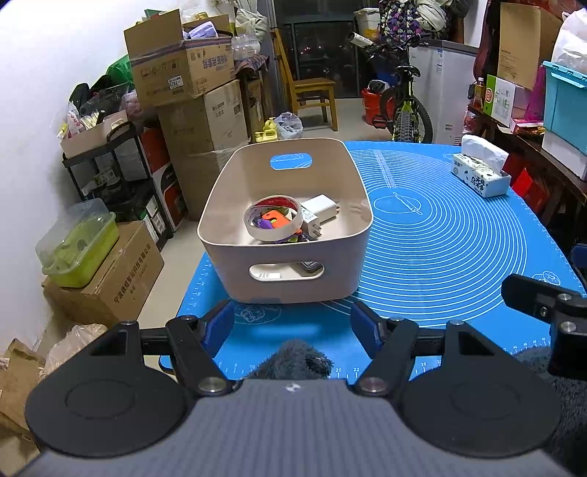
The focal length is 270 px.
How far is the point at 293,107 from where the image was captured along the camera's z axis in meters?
2.05

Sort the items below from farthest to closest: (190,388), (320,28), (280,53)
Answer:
(320,28) > (280,53) > (190,388)

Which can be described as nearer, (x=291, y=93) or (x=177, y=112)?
(x=177, y=112)

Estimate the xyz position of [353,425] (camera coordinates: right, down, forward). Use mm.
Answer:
(12, 37, 45)

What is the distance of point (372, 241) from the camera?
17.18 inches

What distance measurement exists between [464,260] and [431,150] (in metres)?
0.46

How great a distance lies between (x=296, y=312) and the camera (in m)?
0.34

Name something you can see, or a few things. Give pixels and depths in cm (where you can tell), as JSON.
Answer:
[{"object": "blue mat", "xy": [440, 239], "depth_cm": 42.2}, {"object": "shelf cart", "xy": [117, 173], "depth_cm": 89.9}, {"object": "beige plastic bin", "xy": [220, 206], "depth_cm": 39.6}, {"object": "bicycle", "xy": [400, 106]}, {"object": "tissue box", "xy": [481, 173], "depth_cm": 49.1}, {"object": "white charger plug", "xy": [319, 211], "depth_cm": 46.6}]

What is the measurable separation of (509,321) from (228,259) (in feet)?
1.24

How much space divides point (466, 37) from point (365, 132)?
4.412 feet

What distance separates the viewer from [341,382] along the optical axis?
5.9 centimetres

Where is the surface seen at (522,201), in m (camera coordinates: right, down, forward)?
(0.541, -0.087, 0.477)

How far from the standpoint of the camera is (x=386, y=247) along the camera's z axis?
422 millimetres

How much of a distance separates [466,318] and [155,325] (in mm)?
957

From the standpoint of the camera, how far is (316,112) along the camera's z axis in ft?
8.79

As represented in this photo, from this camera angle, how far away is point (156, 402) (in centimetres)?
4.7

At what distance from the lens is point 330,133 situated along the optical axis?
7.183 feet

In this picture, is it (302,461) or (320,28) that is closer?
(302,461)
